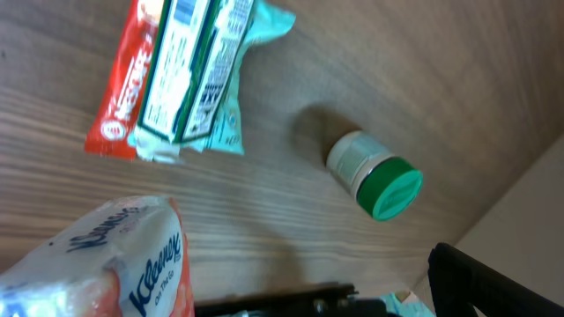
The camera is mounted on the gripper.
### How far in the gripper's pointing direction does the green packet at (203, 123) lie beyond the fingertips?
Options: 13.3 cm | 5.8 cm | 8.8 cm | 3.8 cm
8.8 cm

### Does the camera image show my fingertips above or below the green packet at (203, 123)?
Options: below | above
below

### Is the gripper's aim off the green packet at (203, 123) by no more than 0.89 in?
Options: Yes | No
No

